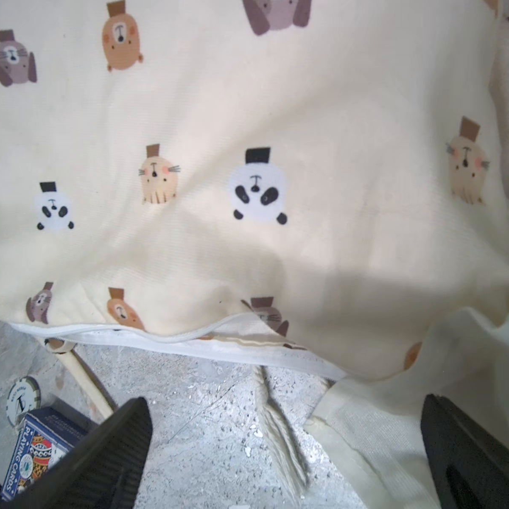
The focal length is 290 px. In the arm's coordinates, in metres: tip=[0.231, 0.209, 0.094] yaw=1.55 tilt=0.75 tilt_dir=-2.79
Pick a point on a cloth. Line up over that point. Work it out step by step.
Cloth: pixel (220, 161)
Going straight down, the gripper lands at: (315, 378)
Gap right in the image ≈ -0.035 m
Gap up in the image ≈ 0.101 m
Image right, in the arm's axes = (cos(yaw), sin(yaw)) = (cos(1.55), sin(1.55)) = (0.021, 1.000)
Image up, in the arm's axes = (-sin(yaw), cos(yaw)) = (-1.000, 0.021)
Move = gap right × image right + gap up × image up = -0.035 × (0.021, 1.000) + 0.101 × (-1.000, 0.021) = (-0.102, -0.033) m
Target = tip + move = (0.231, 0.209) + (-0.102, -0.033) = (0.129, 0.176) m
Distance to move = √((-0.102)² + (-0.033)²) = 0.107 m
Lined up before the move (within 0.02 m)? 0.107 ≥ 0.02, so no
